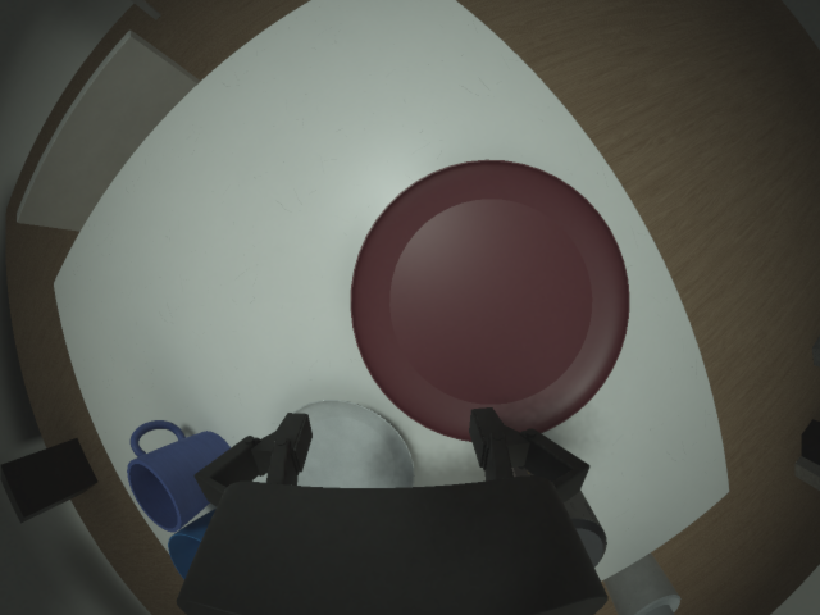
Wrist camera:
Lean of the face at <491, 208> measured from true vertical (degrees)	90
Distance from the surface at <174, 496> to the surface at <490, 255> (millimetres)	341
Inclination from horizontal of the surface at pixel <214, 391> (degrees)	0
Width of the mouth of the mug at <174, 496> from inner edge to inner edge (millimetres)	70
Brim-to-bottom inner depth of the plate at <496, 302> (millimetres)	15
